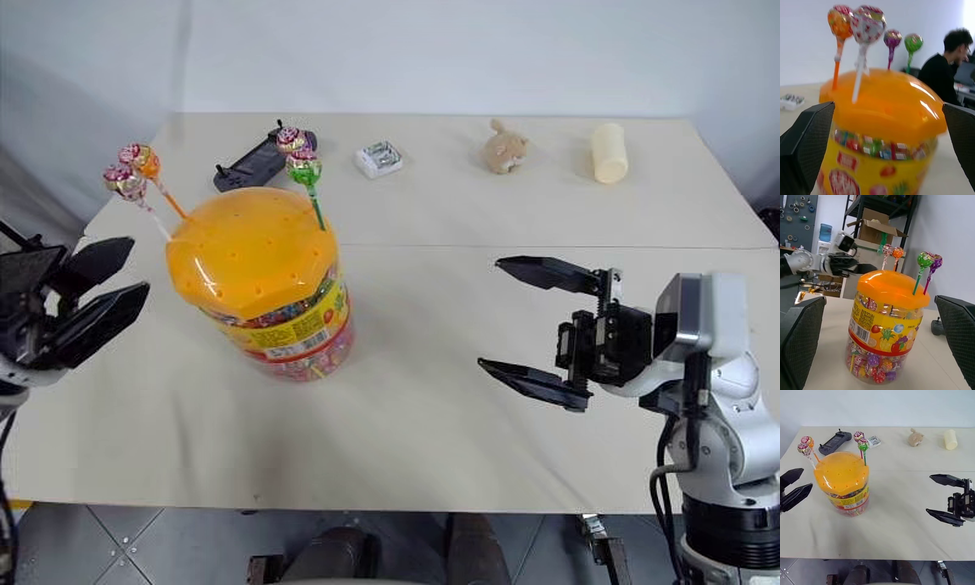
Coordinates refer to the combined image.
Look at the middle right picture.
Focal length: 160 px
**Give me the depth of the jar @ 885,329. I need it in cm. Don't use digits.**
Twenty-nine centimetres

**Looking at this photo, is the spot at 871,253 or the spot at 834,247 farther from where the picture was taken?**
The spot at 871,253

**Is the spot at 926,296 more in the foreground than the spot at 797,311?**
No

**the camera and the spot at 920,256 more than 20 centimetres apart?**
Yes

